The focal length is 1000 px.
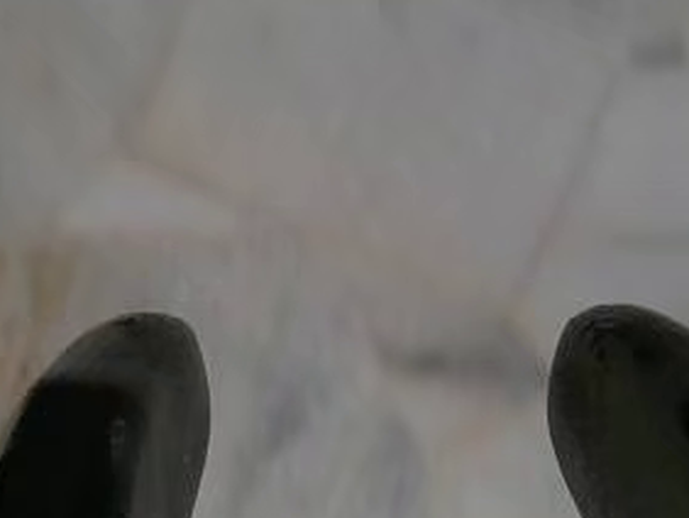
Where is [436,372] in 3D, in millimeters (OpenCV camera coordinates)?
(64, 82, 708)

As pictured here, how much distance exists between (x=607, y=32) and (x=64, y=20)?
17.19 inches

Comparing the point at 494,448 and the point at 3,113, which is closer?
the point at 494,448

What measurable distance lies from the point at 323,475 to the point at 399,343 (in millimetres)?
111

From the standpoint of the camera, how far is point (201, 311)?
0.77 meters

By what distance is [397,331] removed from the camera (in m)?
0.72

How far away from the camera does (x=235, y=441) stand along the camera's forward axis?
2.424 ft

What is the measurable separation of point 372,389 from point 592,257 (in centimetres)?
18.0

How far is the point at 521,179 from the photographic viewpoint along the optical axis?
2.343ft

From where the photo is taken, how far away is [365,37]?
0.78m

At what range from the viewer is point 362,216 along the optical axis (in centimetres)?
74.6

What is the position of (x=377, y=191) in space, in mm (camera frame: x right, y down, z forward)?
(23, -49, 746)

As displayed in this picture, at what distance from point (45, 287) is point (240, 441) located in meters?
0.21

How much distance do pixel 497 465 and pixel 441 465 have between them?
1.54 inches

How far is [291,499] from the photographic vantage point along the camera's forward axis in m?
0.72

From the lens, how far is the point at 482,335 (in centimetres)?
70.3

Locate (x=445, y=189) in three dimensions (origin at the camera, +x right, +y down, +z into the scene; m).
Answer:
(0.073, -0.050, 0.729)

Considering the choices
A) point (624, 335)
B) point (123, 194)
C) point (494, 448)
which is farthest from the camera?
point (123, 194)

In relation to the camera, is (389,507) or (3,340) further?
(3,340)

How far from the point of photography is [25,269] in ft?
2.65

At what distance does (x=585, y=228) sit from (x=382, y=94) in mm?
187

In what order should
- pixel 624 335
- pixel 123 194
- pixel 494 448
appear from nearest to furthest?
pixel 624 335 → pixel 494 448 → pixel 123 194

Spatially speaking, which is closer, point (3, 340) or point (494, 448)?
point (494, 448)
